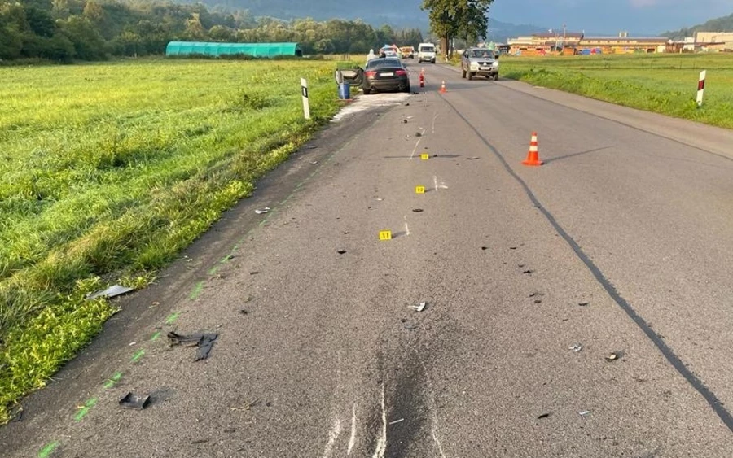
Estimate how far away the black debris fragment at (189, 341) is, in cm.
391.4
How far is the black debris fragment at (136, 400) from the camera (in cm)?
323.9
